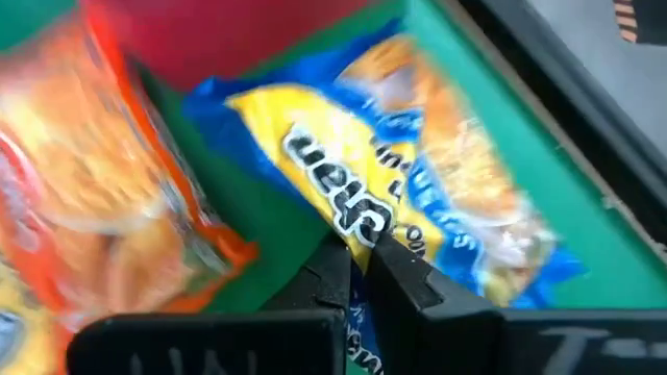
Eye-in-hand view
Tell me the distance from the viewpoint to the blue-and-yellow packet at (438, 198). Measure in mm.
That's 123 mm.
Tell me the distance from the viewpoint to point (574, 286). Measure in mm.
That's 166 mm.
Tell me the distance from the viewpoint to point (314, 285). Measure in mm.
That's 67 mm.
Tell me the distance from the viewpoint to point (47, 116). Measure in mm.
That's 120 mm.
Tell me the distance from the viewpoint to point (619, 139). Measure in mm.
That's 176 mm.
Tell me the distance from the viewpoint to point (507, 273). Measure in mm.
That's 125 mm.
